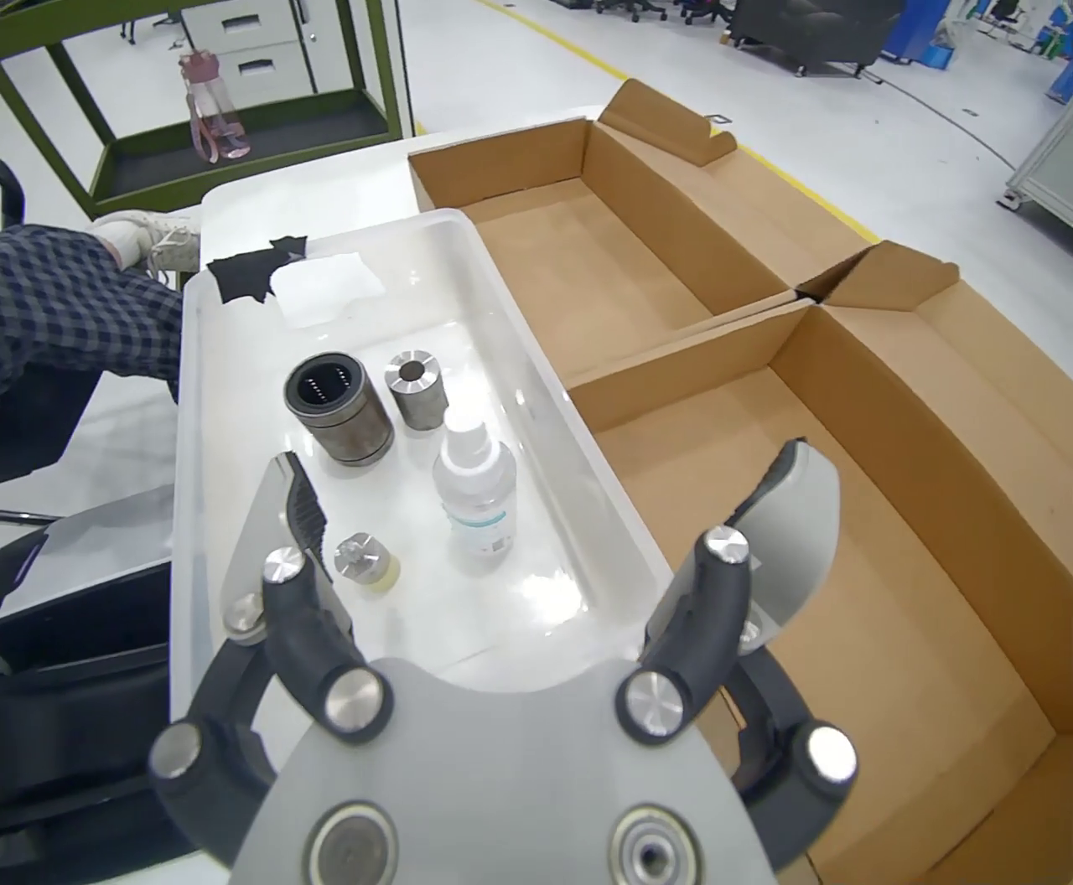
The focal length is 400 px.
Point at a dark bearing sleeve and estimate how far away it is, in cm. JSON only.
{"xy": [337, 411], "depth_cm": 24.1}
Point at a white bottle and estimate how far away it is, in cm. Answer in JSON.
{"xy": [474, 488], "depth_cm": 17.3}
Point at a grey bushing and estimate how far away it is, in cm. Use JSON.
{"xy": [417, 390], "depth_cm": 27.1}
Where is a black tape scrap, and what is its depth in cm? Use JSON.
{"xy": [243, 273], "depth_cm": 27.1}
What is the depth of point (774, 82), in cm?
248.6
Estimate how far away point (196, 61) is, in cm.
76.0
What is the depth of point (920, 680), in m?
0.217
